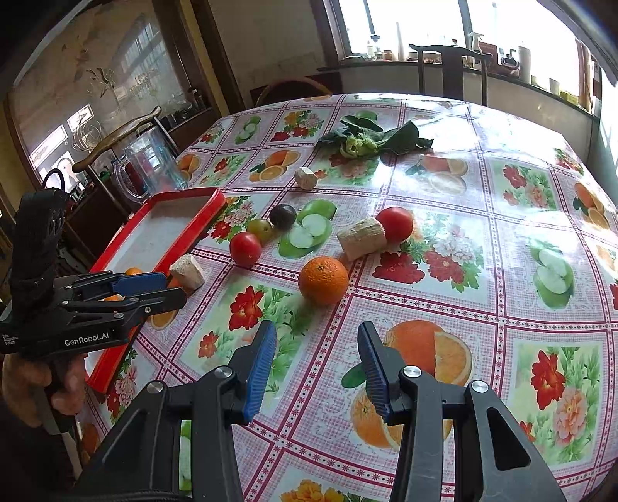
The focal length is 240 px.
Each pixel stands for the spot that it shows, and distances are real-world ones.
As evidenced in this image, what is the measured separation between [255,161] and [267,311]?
299 millimetres

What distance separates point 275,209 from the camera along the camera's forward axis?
238mm

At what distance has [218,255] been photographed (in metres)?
0.247

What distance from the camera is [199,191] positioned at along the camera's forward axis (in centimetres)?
31.4

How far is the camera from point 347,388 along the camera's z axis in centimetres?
13.5

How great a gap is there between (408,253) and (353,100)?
1.192ft

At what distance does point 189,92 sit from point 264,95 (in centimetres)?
61.2

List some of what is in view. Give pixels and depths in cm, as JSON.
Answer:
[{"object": "desk", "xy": [482, 293], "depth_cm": 15.0}, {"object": "tomato", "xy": [245, 248], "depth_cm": 20.7}]

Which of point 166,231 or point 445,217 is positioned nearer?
point 445,217

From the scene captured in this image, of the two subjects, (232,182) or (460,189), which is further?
(232,182)

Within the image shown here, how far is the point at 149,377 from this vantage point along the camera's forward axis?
16.4cm

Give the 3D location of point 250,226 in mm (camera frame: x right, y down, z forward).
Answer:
(-65, -40, 232)

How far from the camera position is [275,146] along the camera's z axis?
0.386m

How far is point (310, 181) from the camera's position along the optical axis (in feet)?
0.897

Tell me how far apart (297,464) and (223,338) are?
0.376ft

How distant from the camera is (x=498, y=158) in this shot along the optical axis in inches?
8.97

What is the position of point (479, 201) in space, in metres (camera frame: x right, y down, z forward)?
(0.180, -0.070, 0.209)

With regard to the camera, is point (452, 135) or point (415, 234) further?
point (452, 135)
